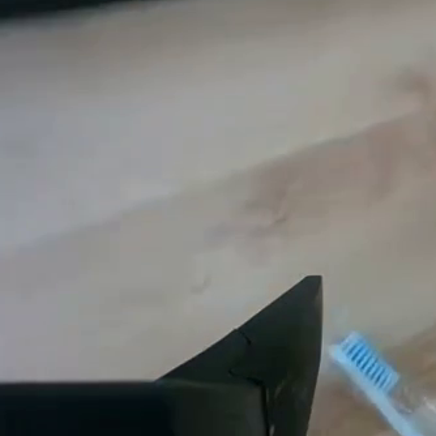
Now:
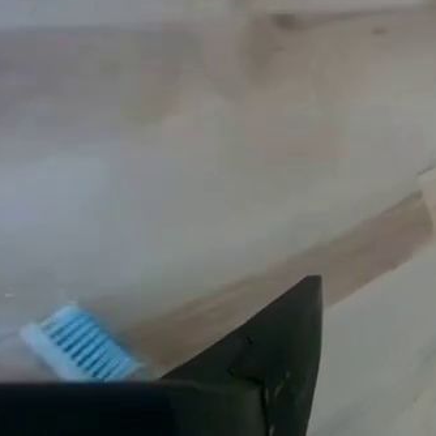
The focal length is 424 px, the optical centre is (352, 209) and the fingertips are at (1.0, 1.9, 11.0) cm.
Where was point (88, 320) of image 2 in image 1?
[366, 342]
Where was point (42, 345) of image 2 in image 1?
[344, 359]
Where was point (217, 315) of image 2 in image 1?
out of view
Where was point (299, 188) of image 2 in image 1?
out of view
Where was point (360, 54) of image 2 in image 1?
out of view
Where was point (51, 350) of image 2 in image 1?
[349, 363]
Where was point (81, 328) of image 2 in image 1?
[363, 348]
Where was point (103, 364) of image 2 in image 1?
[380, 375]
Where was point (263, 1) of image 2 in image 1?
out of view
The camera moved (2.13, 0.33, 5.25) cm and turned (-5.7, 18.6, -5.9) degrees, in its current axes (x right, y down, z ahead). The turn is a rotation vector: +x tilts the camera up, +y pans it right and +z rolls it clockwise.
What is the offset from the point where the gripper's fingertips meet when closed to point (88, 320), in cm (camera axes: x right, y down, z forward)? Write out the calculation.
Same point in image 1: (366, 342)
Lens distortion: small
Without the rotation = (366, 342) rotated by (5.7, -18.6, 5.9) degrees = (214, 295)
Shift in x = 214 - 88 = 126 px
Pixels from centre = 214 - 352 = -138 px
Depth = (focal length * move right - pixels from centre * move ahead) / shift = (424 * 2.13 - (-138) * 5.25) / 126 = (903.12 - (-724.5)) / 126 = 1627.62 / 126 = 12.9 cm
Right of the camera = (x - centre x) * depth / focal length = (88 - 352) * 12.9 / 424 = -8.0 cm
Down from the camera = (y - centre y) * depth / focal length = (320 - 209) * 12.9 / 424 = 3.4 cm
Offset = (right, down, depth) - fingertips = (-8.0, 3.4, 12.9) - (1.0, 1.9, 11.0) = (-9.0, 1.5, 1.9) cm
Is that point where the fingertips would close? no
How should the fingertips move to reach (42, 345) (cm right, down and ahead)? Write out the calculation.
Same point in image 1: (344, 359)
Lens distortion: small
Without the rotation = (344, 359) rotated by (5.7, -18.6, 5.9) degrees = (189, 312)
Shift in x = 189 - 42 = 147 px
Pixels from centre = 189 - 352 = -163 px
Depth = (focal length * move right - pixels from centre * move ahead) / shift = (424 * 2.13 - (-163) * 5.25) / 147 = (903.12 - (-855.75)) / 147 = 1758.87 / 147 = 12.0 cm
Right of the camera = (x - centre x) * depth / focal length = (42 - 352) * 12.0 / 424 = -8.8 cm
Down from the camera = (y - centre y) * depth / focal length = (345 - 209) * 12.0 / 424 = 3.8 cm
Offset = (right, down, depth) - fingertips = (-8.8, 3.8, 12.0) - (1.0, 1.9, 11.0) = (-9.8, 1.9, 1.0) cm
Is that point where the fingertips would close? no
